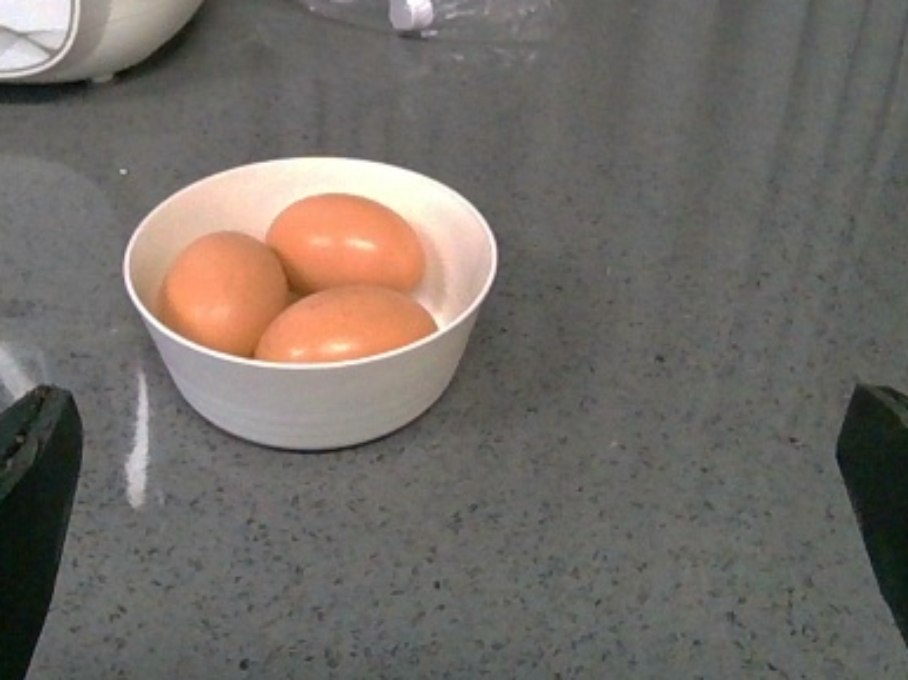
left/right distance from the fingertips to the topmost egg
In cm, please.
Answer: Left by 1.9 centimetres.
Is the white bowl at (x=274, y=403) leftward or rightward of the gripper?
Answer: Left.
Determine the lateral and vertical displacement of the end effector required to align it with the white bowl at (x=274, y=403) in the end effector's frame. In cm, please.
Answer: Left by 3.5 centimetres, down by 11.2 centimetres.
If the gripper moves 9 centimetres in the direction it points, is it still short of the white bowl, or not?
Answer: Yep.
